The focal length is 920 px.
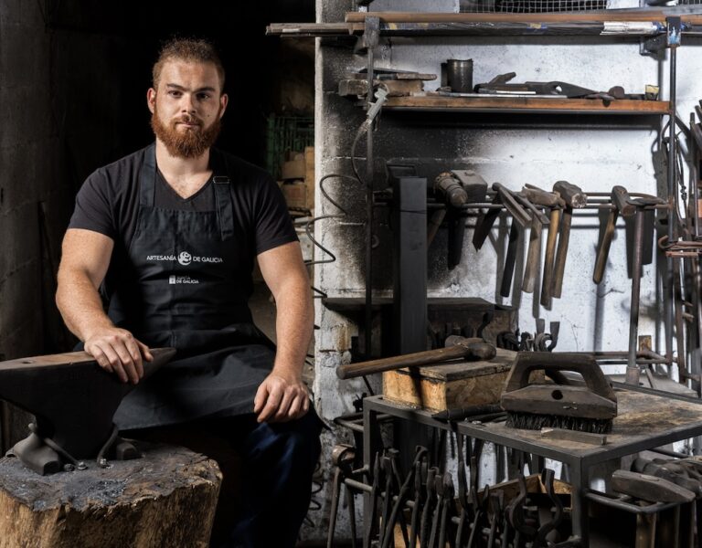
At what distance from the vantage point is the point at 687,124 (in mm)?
4156

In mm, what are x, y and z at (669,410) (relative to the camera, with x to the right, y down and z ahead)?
(917, 393, 2646)

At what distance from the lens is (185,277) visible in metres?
2.95

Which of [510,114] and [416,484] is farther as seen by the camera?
[510,114]

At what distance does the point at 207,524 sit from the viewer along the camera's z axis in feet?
7.64

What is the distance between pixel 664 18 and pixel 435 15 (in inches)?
39.0

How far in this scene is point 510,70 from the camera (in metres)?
4.09

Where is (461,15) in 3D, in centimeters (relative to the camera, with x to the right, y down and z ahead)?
(46, -107, 383)

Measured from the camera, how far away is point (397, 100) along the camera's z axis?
3814 mm

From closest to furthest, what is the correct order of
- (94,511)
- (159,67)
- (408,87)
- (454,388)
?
(94,511)
(454,388)
(159,67)
(408,87)

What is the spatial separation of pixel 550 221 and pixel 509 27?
0.85 metres

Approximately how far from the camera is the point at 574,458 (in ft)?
7.18

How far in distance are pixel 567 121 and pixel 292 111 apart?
615cm

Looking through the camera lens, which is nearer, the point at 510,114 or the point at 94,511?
the point at 94,511

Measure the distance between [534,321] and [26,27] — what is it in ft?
12.2

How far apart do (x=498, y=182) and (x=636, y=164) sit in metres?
0.65

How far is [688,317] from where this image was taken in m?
4.17

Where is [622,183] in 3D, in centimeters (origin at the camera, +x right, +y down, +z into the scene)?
(124, -42, 420)

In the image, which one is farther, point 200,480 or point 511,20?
point 511,20

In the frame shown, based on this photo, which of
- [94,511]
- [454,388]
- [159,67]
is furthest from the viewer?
[159,67]

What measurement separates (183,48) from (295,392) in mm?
1219

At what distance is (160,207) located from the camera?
2.98 m

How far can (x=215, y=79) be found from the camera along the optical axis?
308 centimetres
